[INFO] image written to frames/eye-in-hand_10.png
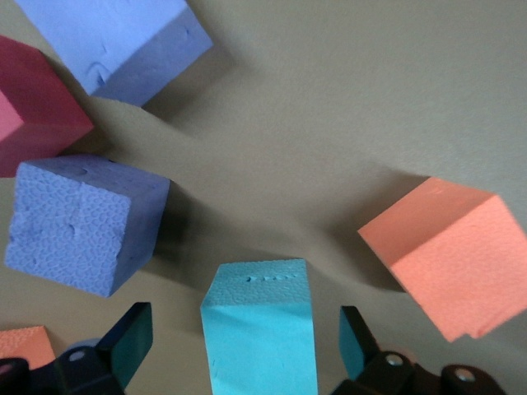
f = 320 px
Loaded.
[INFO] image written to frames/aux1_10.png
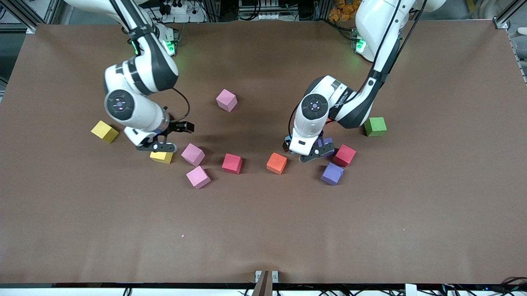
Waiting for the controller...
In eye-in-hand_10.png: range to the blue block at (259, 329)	16 cm
